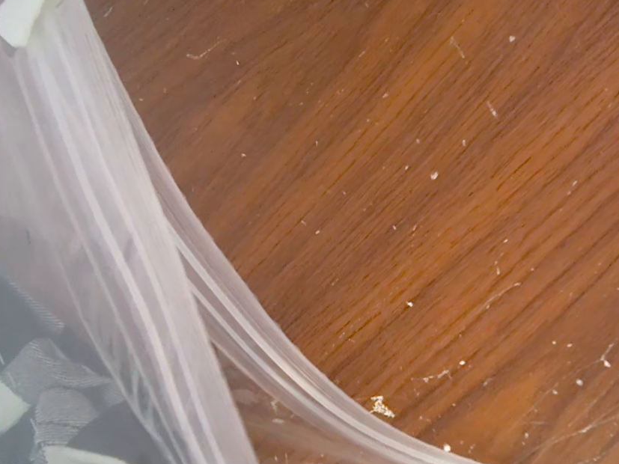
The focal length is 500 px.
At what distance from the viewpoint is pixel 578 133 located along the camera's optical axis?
20.6 centimetres

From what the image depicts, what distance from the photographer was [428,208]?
210 millimetres

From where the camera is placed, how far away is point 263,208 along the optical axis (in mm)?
224

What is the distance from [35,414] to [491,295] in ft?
0.617

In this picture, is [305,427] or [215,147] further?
[215,147]

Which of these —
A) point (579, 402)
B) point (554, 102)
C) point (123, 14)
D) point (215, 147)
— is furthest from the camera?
point (123, 14)

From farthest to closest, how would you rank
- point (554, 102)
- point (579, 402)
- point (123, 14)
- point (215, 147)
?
point (123, 14)
point (215, 147)
point (554, 102)
point (579, 402)

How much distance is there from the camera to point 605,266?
0.190 metres

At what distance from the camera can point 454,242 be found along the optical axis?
20.4 centimetres

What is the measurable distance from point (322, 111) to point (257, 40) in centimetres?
4.4

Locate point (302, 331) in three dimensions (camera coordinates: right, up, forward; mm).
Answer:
(-2, -40, 206)

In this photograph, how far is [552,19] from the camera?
0.221m

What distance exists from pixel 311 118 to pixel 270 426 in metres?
0.124

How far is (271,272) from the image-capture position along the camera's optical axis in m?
0.215

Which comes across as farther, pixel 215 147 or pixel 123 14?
pixel 123 14

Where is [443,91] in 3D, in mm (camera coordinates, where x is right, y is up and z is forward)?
(57, 53, 222)

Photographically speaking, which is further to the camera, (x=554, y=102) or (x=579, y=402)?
(x=554, y=102)

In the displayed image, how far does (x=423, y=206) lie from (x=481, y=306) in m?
0.045

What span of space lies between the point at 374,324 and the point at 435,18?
0.411 ft

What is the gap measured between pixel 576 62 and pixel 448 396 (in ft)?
0.450

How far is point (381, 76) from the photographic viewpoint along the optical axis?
22.9cm

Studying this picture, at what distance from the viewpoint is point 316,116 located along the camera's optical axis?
0.230 m

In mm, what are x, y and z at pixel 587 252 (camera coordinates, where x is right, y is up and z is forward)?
(110, -8, 193)
